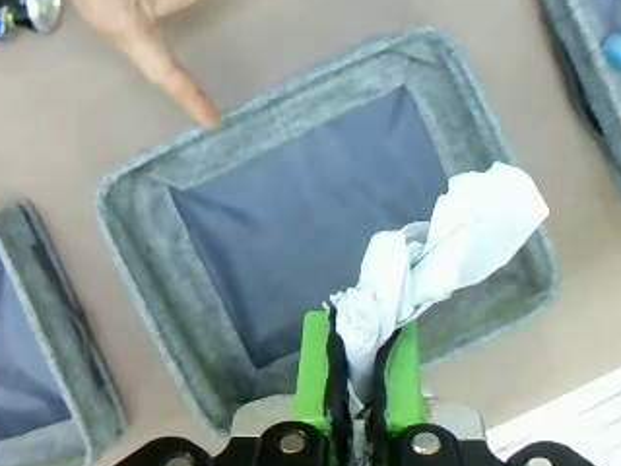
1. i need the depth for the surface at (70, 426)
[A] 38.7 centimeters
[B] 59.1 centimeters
B
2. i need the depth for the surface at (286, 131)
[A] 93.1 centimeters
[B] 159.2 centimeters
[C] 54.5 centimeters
C
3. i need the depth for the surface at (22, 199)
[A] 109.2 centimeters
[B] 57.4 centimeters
B
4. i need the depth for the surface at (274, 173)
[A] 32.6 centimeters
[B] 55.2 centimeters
B
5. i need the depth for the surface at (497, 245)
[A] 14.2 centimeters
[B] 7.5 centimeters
A
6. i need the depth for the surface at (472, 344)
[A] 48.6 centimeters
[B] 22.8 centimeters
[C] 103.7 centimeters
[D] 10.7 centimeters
A
